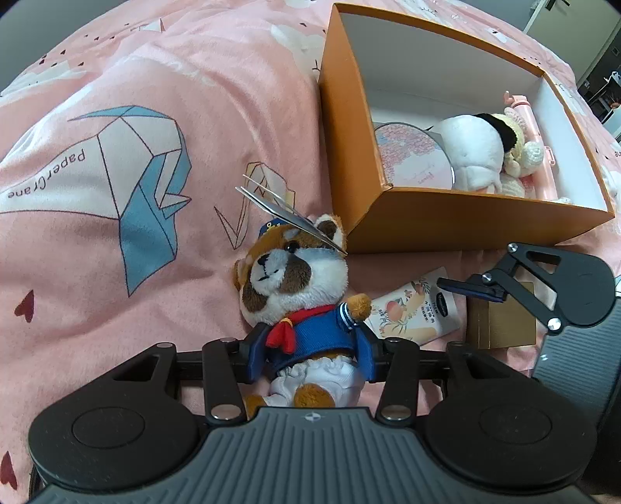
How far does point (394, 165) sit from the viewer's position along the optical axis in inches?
7.04

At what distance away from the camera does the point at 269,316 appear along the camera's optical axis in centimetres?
14.2

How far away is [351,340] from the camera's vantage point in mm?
129

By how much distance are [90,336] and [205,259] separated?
0.081m

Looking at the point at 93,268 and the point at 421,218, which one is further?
the point at 421,218

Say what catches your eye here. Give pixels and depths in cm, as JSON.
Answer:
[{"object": "pink bedding", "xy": [97, 271], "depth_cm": 10.4}, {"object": "round tin", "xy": [411, 155], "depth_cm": 18.3}, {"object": "white plush", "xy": [474, 151], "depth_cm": 19.9}, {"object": "orange box", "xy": [458, 221], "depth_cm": 18.5}]

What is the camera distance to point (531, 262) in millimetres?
144

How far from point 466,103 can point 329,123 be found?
0.757ft

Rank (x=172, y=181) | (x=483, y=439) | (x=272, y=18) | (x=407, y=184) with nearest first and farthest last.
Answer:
(x=483, y=439)
(x=172, y=181)
(x=407, y=184)
(x=272, y=18)

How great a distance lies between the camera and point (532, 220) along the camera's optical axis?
0.187 m

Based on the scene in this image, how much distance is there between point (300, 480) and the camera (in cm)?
4.2

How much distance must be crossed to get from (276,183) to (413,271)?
137mm

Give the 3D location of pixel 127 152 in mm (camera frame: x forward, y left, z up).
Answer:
(120, 95, 55)

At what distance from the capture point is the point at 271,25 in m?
0.244

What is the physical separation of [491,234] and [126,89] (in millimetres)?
298

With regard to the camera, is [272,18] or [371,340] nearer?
[371,340]

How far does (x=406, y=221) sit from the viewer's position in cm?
18.1

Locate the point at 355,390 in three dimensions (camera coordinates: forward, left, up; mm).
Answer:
(122, -20, -60)
